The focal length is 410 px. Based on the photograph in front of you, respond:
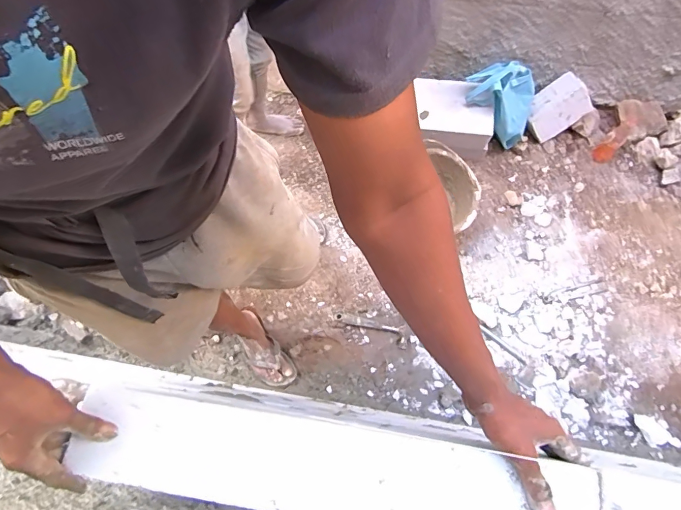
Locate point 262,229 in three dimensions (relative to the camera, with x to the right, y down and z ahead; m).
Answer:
(-0.127, -0.041, 0.669)

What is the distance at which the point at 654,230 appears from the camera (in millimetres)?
1294

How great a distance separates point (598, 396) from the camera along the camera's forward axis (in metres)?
1.17

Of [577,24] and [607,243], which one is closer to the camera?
[577,24]

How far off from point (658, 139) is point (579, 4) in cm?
55.3

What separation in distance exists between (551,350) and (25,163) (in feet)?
4.31

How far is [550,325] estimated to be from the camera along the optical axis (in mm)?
1241

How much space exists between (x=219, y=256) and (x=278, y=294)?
0.71 meters

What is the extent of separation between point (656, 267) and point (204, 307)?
133.1 cm

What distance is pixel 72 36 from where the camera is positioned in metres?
0.19

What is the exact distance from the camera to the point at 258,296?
1.33 meters

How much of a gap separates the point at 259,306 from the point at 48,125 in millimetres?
1129

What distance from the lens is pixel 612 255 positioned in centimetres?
129.3

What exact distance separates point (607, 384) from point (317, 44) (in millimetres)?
1333

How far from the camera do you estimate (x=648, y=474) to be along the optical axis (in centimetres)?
108.4

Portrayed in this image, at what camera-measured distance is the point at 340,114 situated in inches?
9.87

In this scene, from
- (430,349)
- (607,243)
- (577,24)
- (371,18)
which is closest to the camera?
(371,18)

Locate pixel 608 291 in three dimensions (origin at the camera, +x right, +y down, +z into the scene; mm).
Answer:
(830, 114, 1262)

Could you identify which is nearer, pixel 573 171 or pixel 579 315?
pixel 579 315

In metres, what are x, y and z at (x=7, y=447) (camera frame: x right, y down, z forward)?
(-0.327, 0.189, 0.401)

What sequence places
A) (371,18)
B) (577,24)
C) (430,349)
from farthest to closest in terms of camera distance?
(577,24)
(430,349)
(371,18)

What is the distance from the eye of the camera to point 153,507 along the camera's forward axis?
52.1cm

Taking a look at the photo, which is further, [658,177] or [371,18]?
[658,177]
